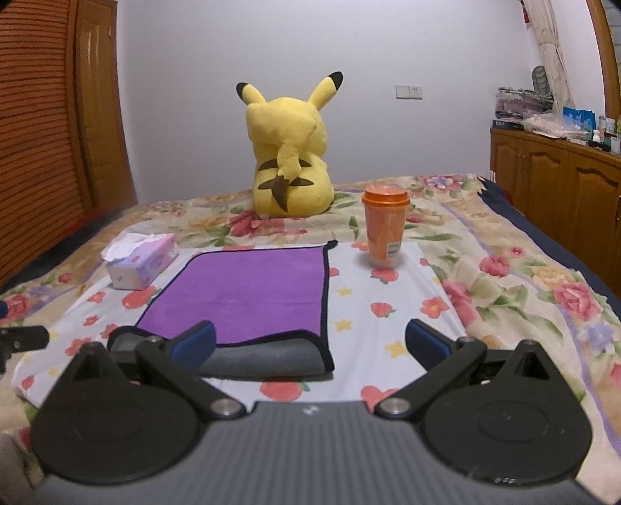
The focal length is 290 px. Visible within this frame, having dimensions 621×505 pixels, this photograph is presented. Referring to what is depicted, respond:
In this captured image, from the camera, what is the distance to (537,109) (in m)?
1.124

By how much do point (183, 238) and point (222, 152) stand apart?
1.140m

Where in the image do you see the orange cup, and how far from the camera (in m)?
(384, 231), 0.460 m

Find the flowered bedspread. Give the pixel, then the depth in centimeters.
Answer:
[524,272], 45.7 centimeters

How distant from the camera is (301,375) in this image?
287 mm

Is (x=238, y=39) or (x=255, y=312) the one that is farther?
(x=238, y=39)

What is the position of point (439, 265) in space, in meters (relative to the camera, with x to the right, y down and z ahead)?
(0.239, 0.019, 0.506)

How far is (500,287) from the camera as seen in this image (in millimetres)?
419

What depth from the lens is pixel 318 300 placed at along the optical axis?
415 mm

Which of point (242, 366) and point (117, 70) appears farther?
point (117, 70)

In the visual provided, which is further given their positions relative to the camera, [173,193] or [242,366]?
[173,193]

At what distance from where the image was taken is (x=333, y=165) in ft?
5.650

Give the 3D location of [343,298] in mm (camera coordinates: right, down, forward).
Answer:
(46, 65, 423)

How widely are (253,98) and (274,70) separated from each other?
888 millimetres

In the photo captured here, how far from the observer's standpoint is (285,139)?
2.287 ft

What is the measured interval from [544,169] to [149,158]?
7.973ft

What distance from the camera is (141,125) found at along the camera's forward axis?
1.607 meters

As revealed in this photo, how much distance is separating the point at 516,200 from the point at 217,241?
5.262 feet

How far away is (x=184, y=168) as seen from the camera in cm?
175.1
